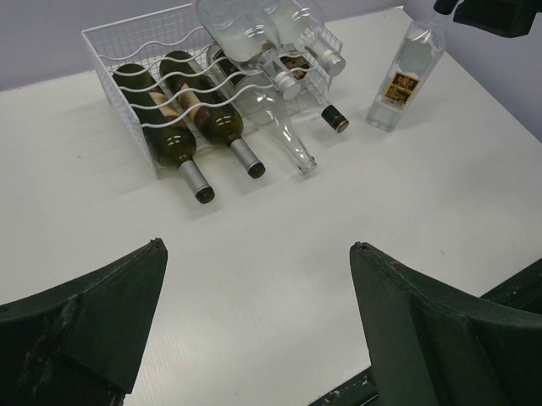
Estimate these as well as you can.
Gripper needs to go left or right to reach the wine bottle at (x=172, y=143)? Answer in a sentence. To bring the tool in line with the wine bottle at (x=172, y=143), nudge it left.
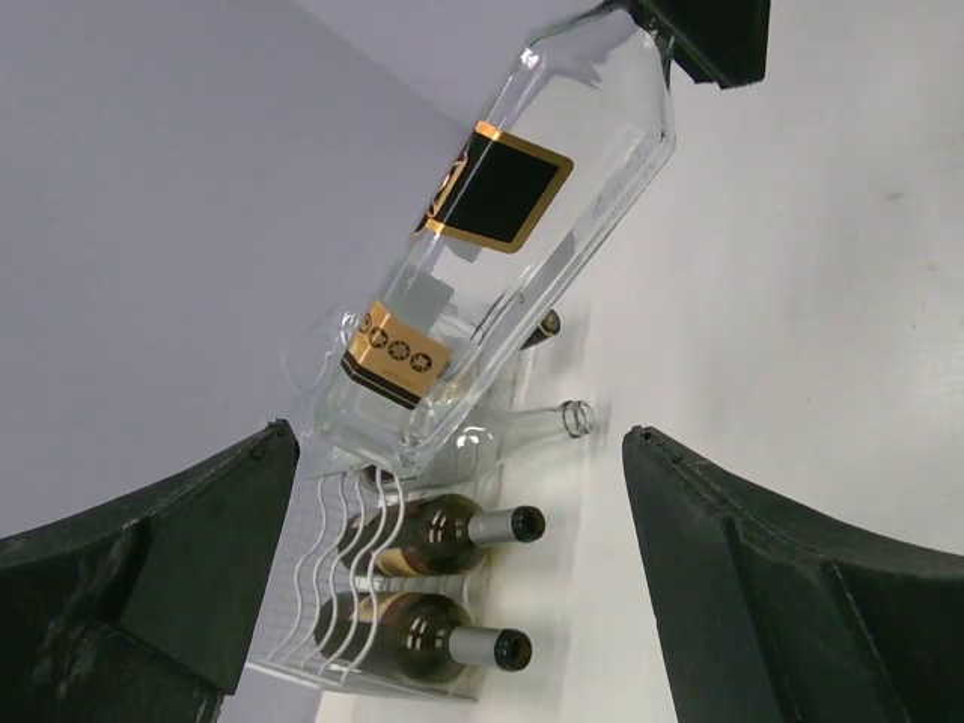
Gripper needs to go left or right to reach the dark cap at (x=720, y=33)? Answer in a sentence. To bring the tool in line with the dark cap at (x=720, y=33), nudge it right.
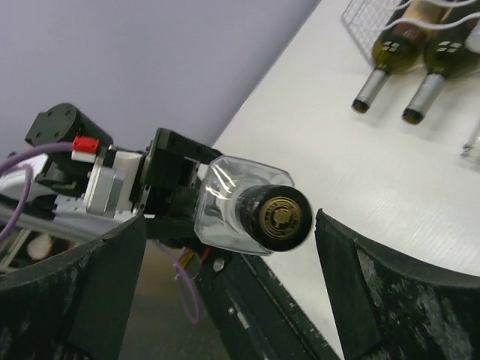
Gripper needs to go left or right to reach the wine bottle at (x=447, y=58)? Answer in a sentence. To bring the tool in line with the wine bottle at (x=447, y=58), nudge it right.
